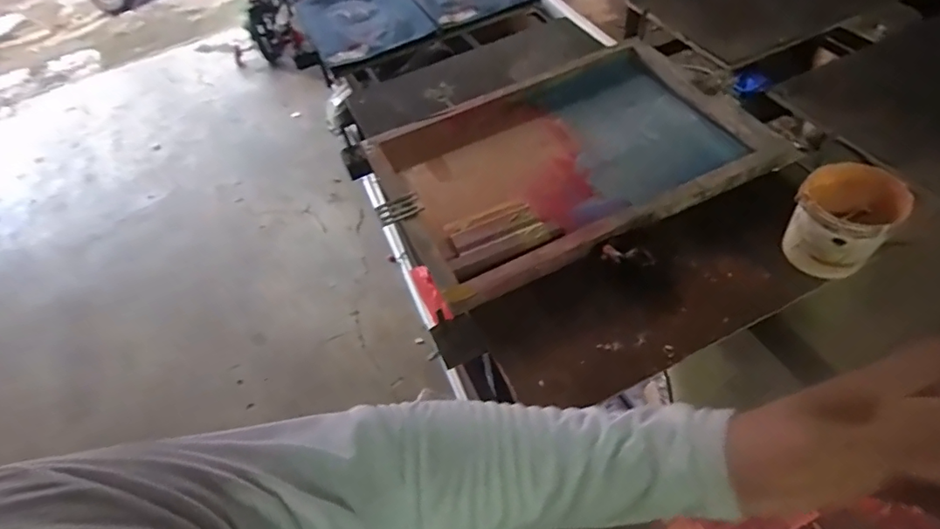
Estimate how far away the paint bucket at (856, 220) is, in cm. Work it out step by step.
Edge pixels: (885, 170), (795, 268)
Real span: about 19.2 cm
Apparent span = sqrt((885 - 795)^2 + (268 - 170)^2) = 133 px
Focal length: about 520 px
Distance = focal length * real span / apparent span = 520 * 19.2 / 133 = 75.1 cm
